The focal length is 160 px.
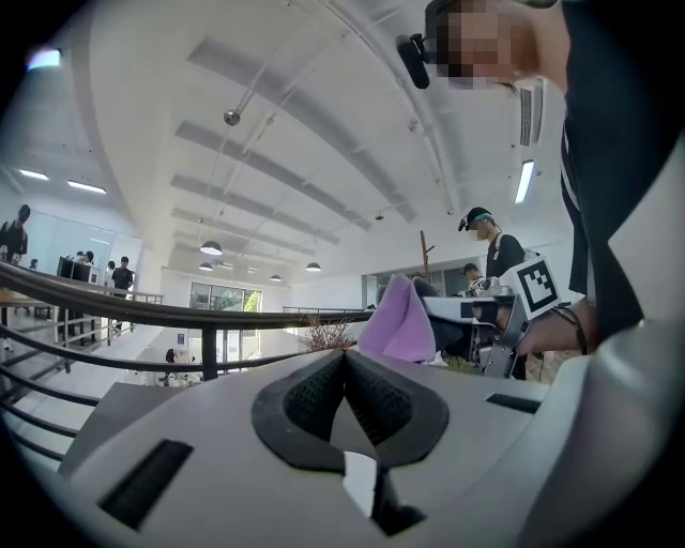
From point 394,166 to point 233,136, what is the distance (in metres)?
3.102

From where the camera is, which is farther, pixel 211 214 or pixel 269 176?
pixel 211 214

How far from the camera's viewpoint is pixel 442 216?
159.13 inches

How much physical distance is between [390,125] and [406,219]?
2852mm

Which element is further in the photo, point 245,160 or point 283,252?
point 283,252

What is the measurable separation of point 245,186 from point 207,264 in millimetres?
3617

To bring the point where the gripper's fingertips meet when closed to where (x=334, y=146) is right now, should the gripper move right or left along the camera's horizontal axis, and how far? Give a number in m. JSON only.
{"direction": "left", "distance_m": 0.133}

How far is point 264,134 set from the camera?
2166 millimetres

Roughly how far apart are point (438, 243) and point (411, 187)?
5.719ft

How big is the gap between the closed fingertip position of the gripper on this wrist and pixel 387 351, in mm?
104

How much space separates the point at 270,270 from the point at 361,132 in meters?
6.754

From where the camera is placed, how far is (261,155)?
264.4 centimetres

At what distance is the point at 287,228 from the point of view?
5329 mm

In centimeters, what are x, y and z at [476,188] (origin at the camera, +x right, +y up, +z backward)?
(308.4, 186.2, -283.7)

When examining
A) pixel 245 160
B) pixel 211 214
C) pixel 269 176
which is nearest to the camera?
pixel 245 160

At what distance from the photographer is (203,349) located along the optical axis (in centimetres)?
49.3

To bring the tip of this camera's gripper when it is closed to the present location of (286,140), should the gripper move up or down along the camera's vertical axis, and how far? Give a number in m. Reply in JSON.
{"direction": "up", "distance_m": 2.367}

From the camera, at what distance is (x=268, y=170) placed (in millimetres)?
2917

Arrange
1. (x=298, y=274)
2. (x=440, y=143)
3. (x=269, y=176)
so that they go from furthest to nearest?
(x=298, y=274) → (x=269, y=176) → (x=440, y=143)

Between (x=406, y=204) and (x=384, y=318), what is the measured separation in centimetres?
460.5

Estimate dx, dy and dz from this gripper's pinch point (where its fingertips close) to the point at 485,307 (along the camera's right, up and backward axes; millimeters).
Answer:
(166, 8, -46)

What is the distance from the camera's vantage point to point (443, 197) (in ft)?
10.513

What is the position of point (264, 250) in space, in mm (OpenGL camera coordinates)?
(-3257, 809, -6441)

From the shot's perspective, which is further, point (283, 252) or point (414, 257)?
point (283, 252)

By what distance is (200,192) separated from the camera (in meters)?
3.043

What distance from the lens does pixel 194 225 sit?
13.844 feet

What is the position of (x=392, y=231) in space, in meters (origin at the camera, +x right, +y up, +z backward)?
(1.630, 1.249, -5.052)
